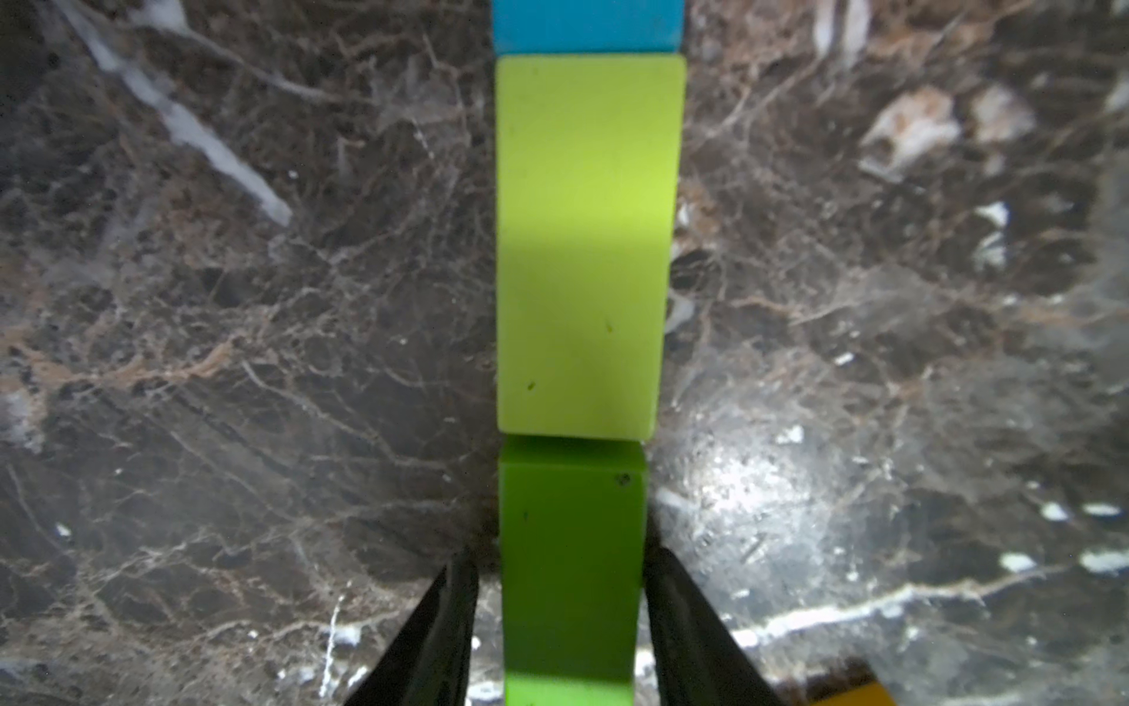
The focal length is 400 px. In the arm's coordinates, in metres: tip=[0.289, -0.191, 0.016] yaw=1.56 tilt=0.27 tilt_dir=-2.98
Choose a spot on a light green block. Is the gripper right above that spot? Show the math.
Light green block: at (590, 113)
Where the gripper would land: (555, 566)
Gap right in the image ~ 0.007 m
Gap up in the image ~ 0.089 m
Image right, in the arm's axes = (cos(yaw), sin(yaw)) = (cos(1.56), sin(1.56)) = (0.011, 1.000)
Image up, in the arm's axes = (-sin(yaw), cos(yaw)) = (-1.000, 0.011)
Move = gap right * image right + gap up * image up = 0.007 * (0.011, 1.000) + 0.089 * (-1.000, 0.011) = (-0.089, 0.008) m
Target = tip + move = (0.289, -0.191) + (-0.089, 0.008) = (0.200, -0.183) m
Distance to move = sqrt((-0.089)**2 + 0.008**2) = 0.089 m
Lined up (within 0.02 m)? 0.089 >= 0.02, so no
